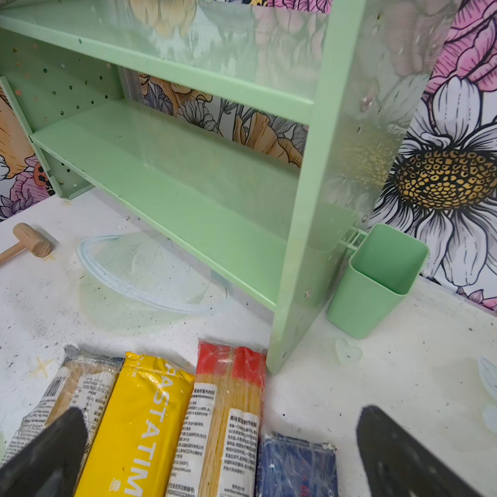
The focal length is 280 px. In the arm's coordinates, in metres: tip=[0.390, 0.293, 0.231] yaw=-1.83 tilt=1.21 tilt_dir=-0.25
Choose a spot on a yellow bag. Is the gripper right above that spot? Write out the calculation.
Yellow bag: at (131, 456)
Going straight down, the gripper lands at: (224, 489)
Error right in the picture: about -0.083 m
Error up in the picture: about 0.024 m
Picture right, in the arm's axes = (cos(yaw), sin(yaw)) = (cos(-1.83), sin(-1.83)) = (-0.256, -0.967)
Picture up, in the arm's axes = (-sin(yaw), cos(yaw)) = (0.967, -0.256)
Move = error right * picture right + error up * picture up = -0.083 * (-0.256, -0.967) + 0.024 * (0.967, -0.256) = (0.044, 0.074) m
New position = tip + move = (0.390, 0.293) + (0.044, 0.074) = (0.434, 0.367) m
Length of the move = sqrt(0.044^2 + 0.074^2) = 0.086 m
Lined up (within 0.02 m)? 0.086 >= 0.02, so no
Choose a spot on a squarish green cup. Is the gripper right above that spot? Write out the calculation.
Squarish green cup: at (385, 264)
Going straight down, the gripper lands at: (224, 489)
Error right in the picture: about 0.205 m
Error up in the picture: about 0.203 m
Picture right, in the arm's axes = (cos(yaw), sin(yaw)) = (cos(-1.83), sin(-1.83)) = (-0.256, -0.967)
Picture up, in the arm's axes = (-sin(yaw), cos(yaw)) = (0.967, -0.256)
Move = error right * picture right + error up * picture up = 0.205 * (-0.256, -0.967) + 0.203 * (0.967, -0.256) = (0.144, -0.250) m
New position = tip + move = (0.390, 0.293) + (0.144, -0.250) = (0.534, 0.043) m
Length of the move = sqrt(0.144^2 + (-0.250)^2) = 0.289 m
Lined up (within 0.02 m)? 0.289 >= 0.02, so no
